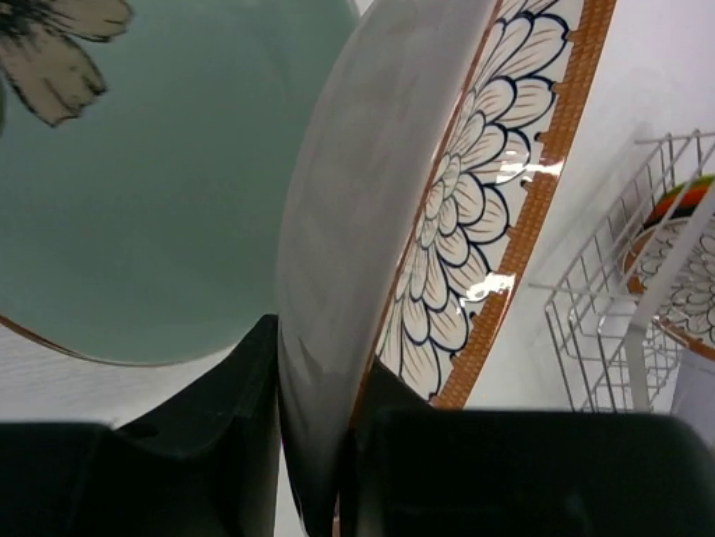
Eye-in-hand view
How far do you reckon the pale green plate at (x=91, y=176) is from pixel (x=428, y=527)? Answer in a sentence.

The vector from the pale green plate at (x=91, y=176) to pixel (x=428, y=527) has a length of 21.3 centimetres.

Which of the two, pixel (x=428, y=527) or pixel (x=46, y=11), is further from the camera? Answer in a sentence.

Of pixel (x=428, y=527) and pixel (x=46, y=11), the one sitting further away is pixel (x=46, y=11).

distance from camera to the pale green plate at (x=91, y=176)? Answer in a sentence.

The camera sees the pale green plate at (x=91, y=176) at a depth of 20.7 centimetres.

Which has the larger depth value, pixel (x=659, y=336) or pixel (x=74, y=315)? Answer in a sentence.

From the camera's viewpoint, the farther of pixel (x=659, y=336) and pixel (x=74, y=315) is pixel (x=659, y=336).

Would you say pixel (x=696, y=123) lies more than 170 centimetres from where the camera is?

no

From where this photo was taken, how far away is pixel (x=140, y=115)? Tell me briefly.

The camera depth at pixel (x=140, y=115) is 21.5 centimetres.

